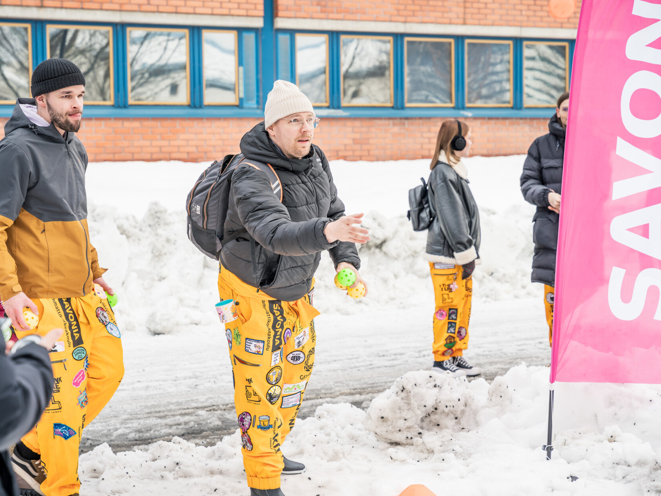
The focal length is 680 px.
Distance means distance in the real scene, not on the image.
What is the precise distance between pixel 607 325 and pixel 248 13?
10.7 m

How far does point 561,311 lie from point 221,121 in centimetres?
1029

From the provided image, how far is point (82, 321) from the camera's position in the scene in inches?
131

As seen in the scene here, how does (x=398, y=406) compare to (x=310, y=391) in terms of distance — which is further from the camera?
(x=310, y=391)

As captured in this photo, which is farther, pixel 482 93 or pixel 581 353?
pixel 482 93

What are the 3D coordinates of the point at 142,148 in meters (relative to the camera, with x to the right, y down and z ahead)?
(-3.44, -1.82, 12.46)

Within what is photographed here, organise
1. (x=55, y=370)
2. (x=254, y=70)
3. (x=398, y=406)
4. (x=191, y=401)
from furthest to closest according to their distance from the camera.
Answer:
(x=254, y=70), (x=191, y=401), (x=398, y=406), (x=55, y=370)

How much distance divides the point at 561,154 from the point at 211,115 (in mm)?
8529

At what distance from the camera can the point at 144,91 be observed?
12.5m

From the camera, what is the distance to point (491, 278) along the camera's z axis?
29.6 feet

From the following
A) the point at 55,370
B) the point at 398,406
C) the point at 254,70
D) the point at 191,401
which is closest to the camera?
the point at 55,370

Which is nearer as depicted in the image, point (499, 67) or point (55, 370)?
point (55, 370)

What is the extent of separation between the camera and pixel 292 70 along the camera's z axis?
1322cm

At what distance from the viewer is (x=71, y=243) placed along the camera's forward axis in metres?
3.31

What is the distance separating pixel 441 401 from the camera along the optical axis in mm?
4262

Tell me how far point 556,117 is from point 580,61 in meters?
2.27

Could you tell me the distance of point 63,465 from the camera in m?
3.20

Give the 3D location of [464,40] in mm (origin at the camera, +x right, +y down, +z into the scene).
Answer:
(2804, -4364, 14293)

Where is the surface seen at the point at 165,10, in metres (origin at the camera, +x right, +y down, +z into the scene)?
(-2.94, -4.24, 12.15)

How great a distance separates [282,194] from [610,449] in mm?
2121

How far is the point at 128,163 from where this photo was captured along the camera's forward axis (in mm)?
12197

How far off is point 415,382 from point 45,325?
224cm

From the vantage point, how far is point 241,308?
333 cm
